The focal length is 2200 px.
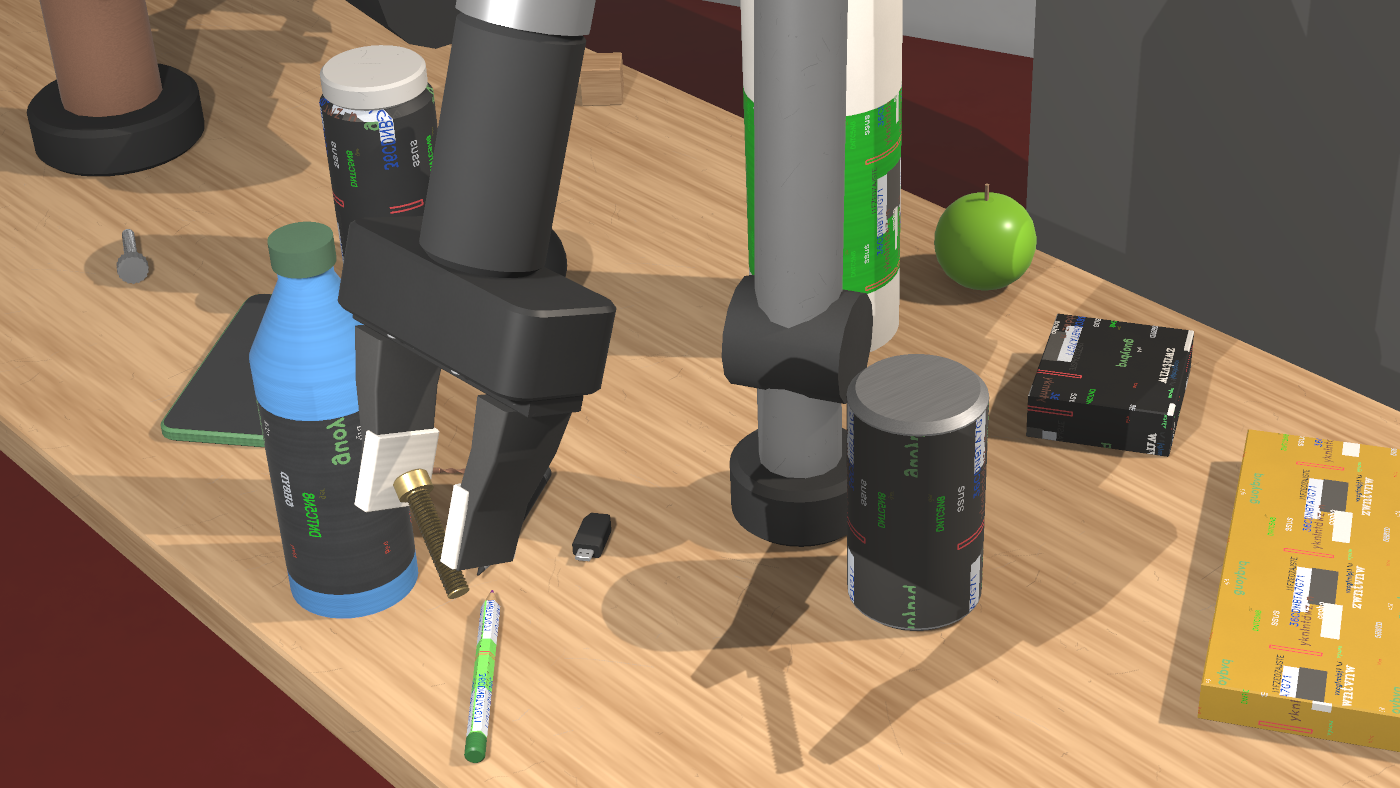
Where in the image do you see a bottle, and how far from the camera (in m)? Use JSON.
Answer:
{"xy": [321, 439], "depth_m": 1.032}

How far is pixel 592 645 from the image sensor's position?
106.6 cm

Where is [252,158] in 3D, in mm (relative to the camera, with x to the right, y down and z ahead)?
(-308, -162, 1516)

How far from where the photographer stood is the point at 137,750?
7.714 ft

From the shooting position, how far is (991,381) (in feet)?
4.089

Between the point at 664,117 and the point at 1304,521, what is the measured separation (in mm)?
614

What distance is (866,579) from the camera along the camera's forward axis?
1057 mm

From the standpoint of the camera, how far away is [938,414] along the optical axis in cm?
100.3

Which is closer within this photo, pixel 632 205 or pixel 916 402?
pixel 916 402

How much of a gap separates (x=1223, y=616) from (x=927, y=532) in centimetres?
14.5

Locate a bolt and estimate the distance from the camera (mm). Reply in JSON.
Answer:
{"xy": [429, 524], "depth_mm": 736}

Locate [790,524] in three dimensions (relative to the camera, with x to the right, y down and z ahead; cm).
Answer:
(4.6, 6.6, 111.3)

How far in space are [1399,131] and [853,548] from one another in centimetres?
156.4

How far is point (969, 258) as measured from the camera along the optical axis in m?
1.298

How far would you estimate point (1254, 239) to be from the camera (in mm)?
2630

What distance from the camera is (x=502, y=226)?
0.686 meters

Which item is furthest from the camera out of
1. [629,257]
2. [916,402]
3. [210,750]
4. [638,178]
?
[210,750]

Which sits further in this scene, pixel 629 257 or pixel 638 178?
pixel 638 178

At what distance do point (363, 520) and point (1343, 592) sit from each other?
18.45 inches
